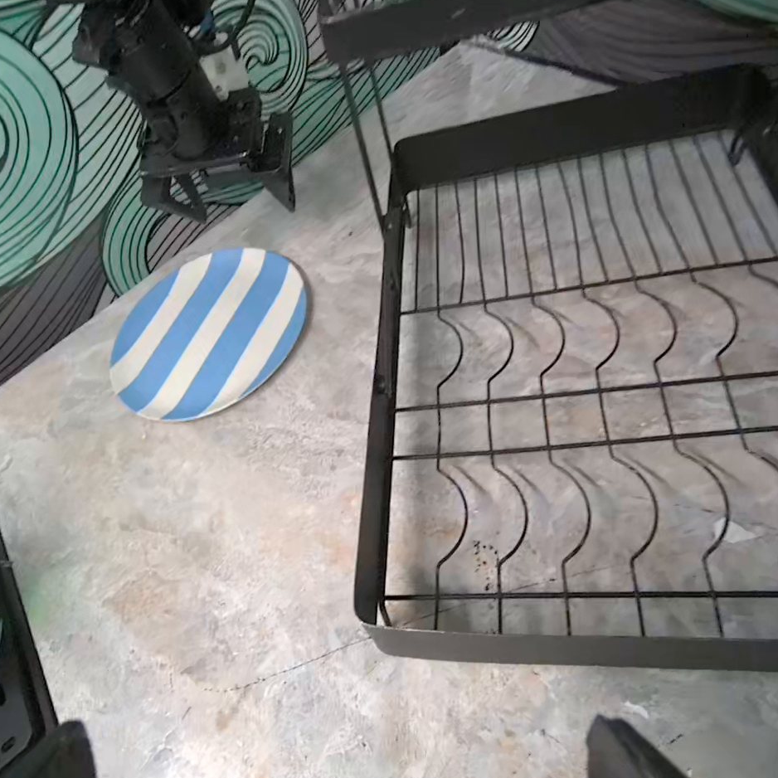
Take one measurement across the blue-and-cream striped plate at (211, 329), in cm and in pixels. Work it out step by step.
True span ≈ 20.4 cm
Edge pixels: (131, 410), (284, 257)
Apparent span = √((284 - 131)² + (410 - 257)²) = 216 px
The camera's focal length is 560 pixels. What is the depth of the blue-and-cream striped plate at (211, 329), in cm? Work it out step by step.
Distance = focal length × true span / apparent span = 560 × 20.4 / 216 = 52.9 cm
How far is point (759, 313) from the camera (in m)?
0.372
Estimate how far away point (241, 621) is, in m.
0.377
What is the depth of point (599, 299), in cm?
41.7
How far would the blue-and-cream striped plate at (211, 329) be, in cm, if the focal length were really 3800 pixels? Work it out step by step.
Distance = focal length × true span / apparent span = 3800 × 20.4 / 216 = 358.9 cm
